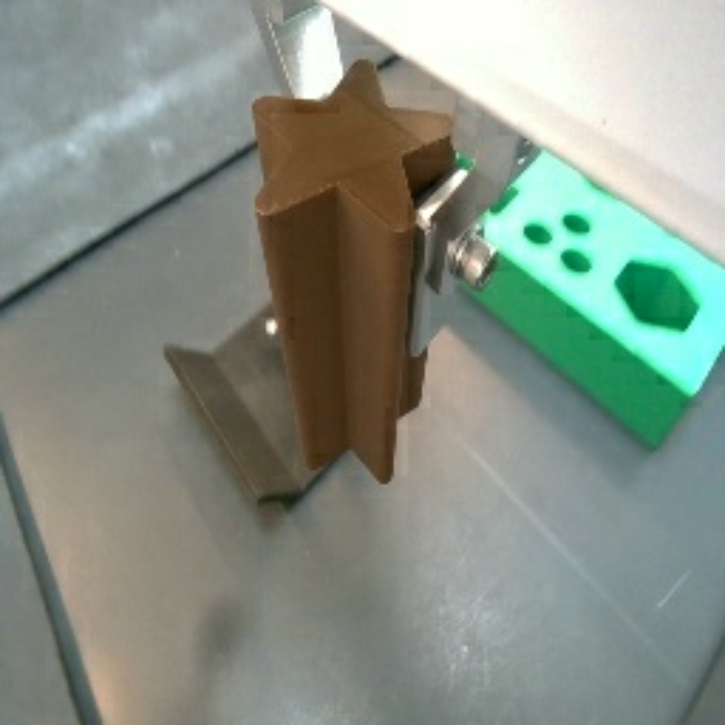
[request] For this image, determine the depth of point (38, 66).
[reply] 0.409 meters
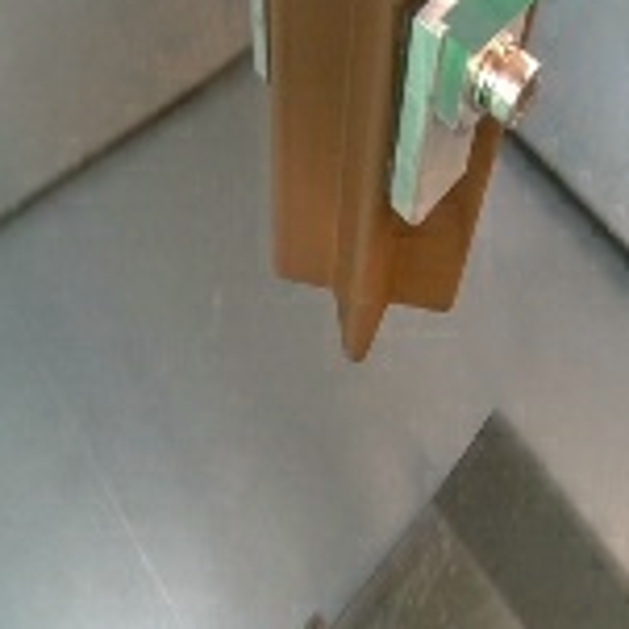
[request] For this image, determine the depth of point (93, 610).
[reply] 0.260 meters
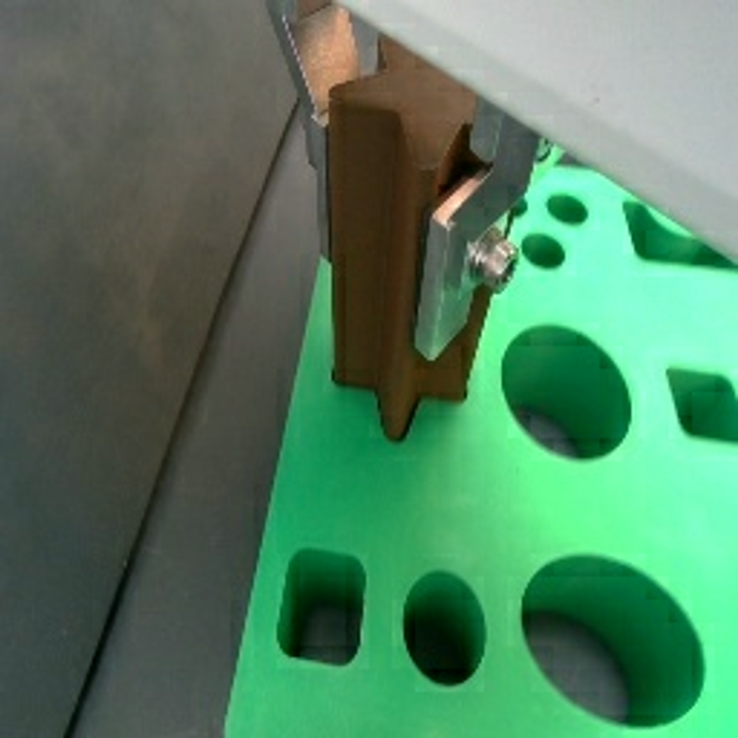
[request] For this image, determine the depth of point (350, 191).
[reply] 0.135 meters
